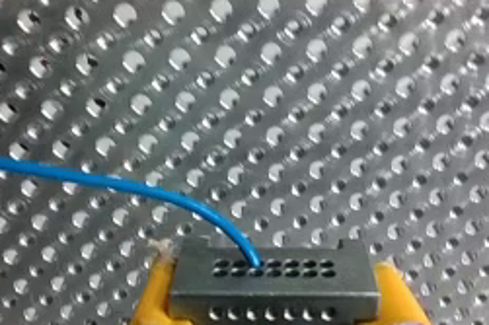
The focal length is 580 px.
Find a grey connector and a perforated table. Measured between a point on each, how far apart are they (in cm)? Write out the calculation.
Grey connector: at (271, 281), depth ≈ 13.0 cm
Perforated table: at (435, 88), depth ≈ 26.7 cm
Offset across the image ≈ 10.1 cm
Depth offset = 26.7 - 13.0 = 13.7 cm
Distance = sqrt(offset across the image^2 + depth offset^2) = sqrt(10.1^2 + 13.7^2) = 17.0 cm
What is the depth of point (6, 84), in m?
0.260
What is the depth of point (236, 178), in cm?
28.9
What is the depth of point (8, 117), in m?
0.270
